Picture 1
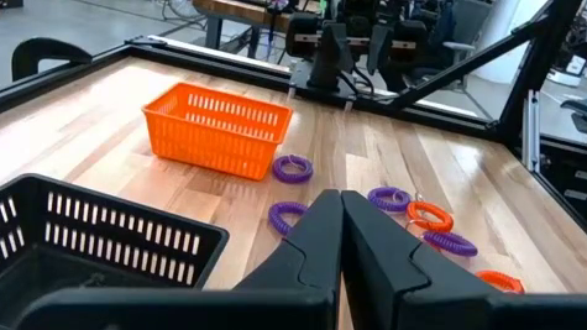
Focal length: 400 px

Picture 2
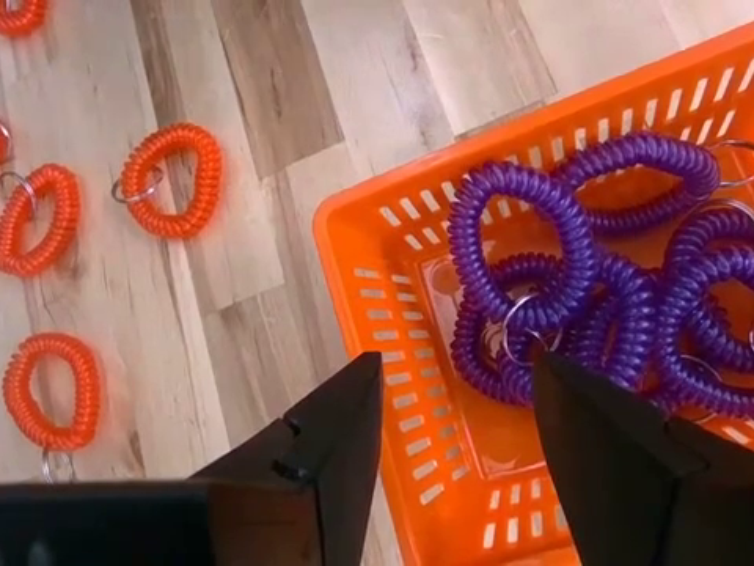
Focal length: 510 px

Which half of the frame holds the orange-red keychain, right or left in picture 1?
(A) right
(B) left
A

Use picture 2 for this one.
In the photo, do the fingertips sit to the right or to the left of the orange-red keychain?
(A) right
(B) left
A

